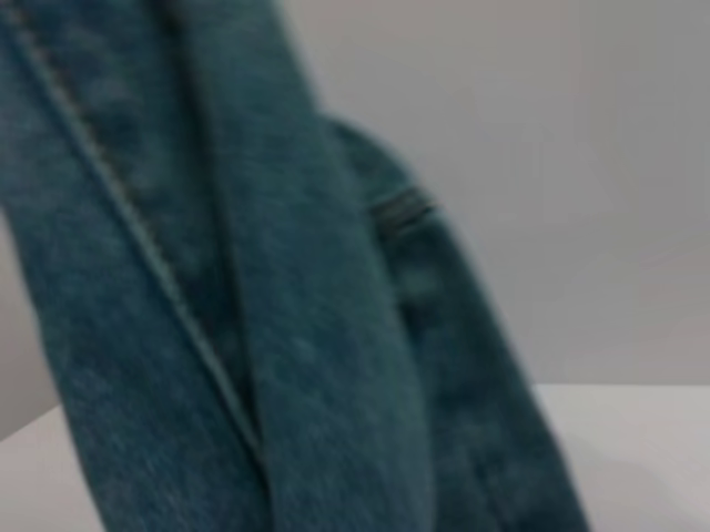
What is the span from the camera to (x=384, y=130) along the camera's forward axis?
38.0 cm

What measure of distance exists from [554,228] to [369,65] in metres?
0.14

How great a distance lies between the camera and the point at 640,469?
340mm

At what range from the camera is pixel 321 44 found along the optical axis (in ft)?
1.20

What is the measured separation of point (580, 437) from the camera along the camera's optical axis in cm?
38.0

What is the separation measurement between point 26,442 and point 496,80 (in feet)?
1.85

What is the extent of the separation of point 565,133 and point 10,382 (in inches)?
27.23

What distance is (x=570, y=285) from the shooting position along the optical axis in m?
0.39

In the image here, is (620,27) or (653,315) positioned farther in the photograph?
(653,315)

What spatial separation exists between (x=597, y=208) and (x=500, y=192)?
0.05 metres

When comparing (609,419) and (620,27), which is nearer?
(620,27)

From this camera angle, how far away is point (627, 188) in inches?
13.63

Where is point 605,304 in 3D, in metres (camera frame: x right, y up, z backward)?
(0.138, -0.021, -0.385)

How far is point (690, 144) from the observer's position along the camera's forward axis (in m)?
0.32

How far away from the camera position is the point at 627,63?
0.32 meters

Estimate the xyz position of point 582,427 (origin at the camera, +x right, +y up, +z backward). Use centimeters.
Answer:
(12.6, -9.2, -38.8)

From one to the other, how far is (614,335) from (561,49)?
6.60 inches

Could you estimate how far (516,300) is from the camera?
0.41m

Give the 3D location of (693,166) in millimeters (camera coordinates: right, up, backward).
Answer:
(160, 49, -328)

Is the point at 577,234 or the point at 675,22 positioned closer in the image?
the point at 675,22

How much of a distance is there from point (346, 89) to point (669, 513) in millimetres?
266
